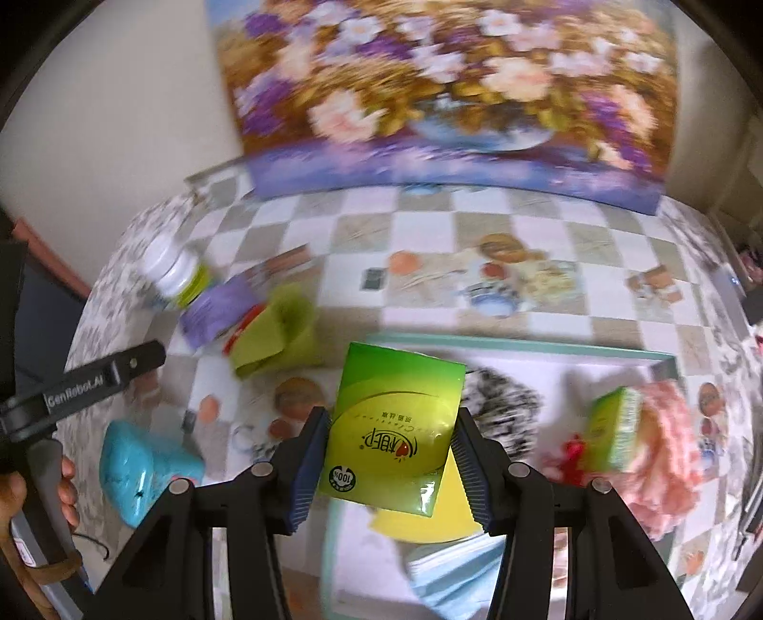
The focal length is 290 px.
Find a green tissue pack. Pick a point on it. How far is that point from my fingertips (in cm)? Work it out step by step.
Where the fingertips would meet: at (388, 416), depth ≈ 12.9 cm
Green tissue pack: at (393, 420), depth ≈ 10.3 cm
Forward = object depth - fingertip depth = 10.3 - 12.9 = -2.6 cm
Right of the fingertips ≈ 0.2 cm
Down from the fingertips ≈ -0.6 cm
Distance = √(forward² + right² + down²) = √((-2.6)² + 0.2² + (-0.6)²) = 2.7 cm
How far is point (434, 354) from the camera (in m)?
0.236
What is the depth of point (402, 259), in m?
0.284
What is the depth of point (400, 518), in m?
0.164
